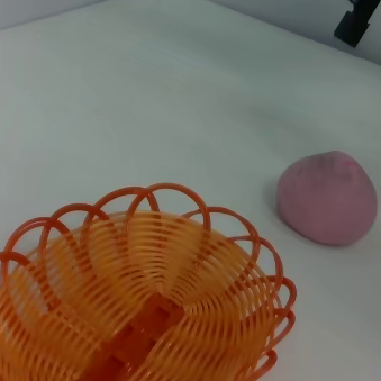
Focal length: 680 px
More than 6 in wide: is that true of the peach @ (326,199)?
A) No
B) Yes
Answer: A) No
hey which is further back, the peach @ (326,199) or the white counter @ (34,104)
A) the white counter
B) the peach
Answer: A) the white counter
